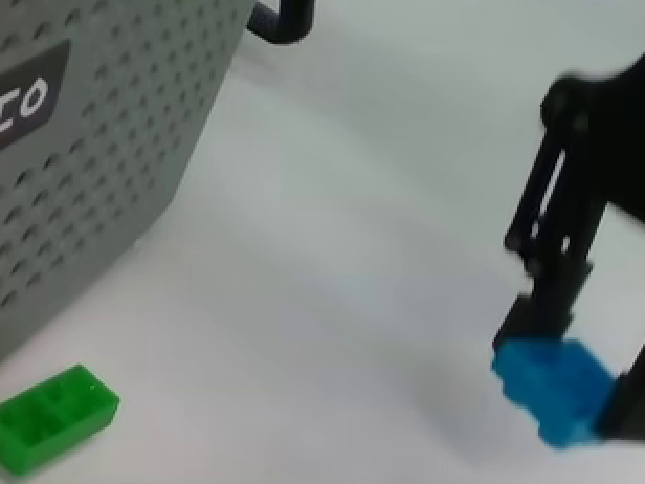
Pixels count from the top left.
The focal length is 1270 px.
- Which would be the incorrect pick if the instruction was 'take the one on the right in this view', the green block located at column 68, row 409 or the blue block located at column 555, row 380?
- the green block
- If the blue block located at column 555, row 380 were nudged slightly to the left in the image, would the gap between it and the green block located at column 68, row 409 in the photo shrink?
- yes
